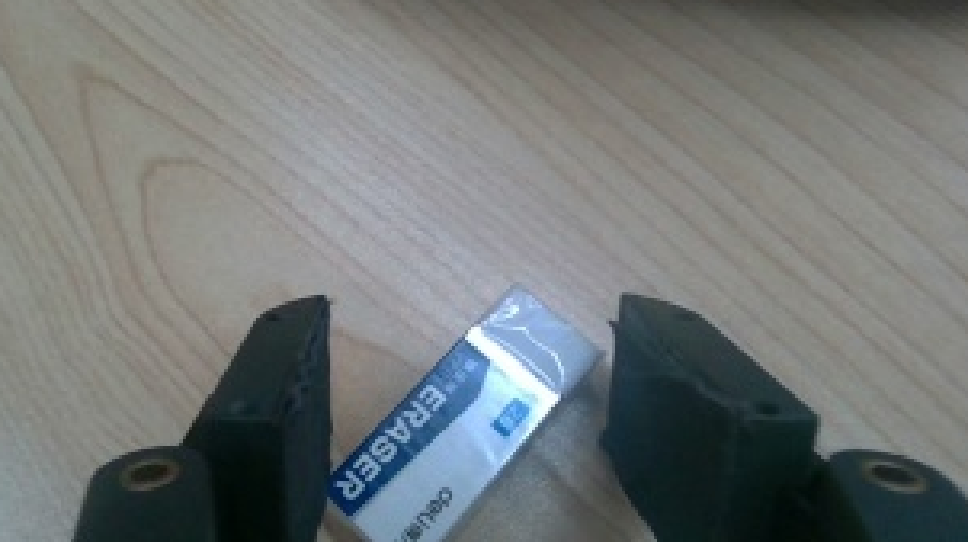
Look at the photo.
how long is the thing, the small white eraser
It's about 0.043 meters long.
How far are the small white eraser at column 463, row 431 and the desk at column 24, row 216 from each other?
My estimate is 0.092 meters.
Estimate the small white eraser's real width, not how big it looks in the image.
Best guess: 0.017 meters.
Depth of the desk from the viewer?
0.129 meters.
